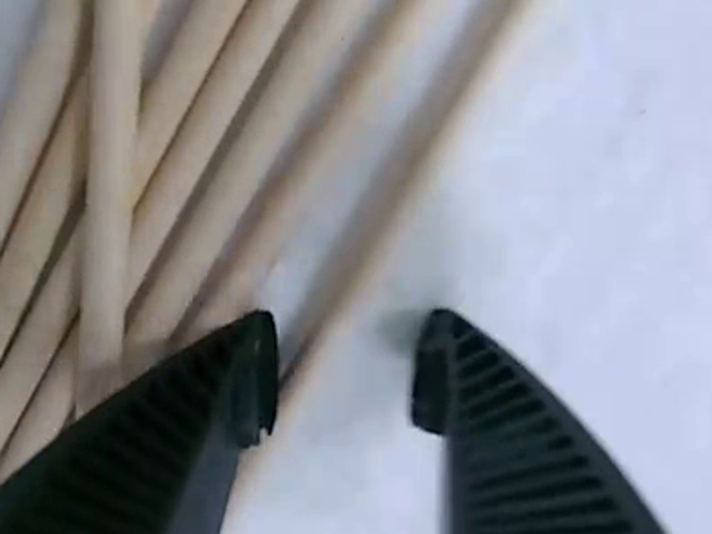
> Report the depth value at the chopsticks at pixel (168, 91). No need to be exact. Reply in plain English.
5 inches from the camera.
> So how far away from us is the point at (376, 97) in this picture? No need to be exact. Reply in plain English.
5 inches or so.
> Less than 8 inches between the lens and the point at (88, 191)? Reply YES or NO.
YES
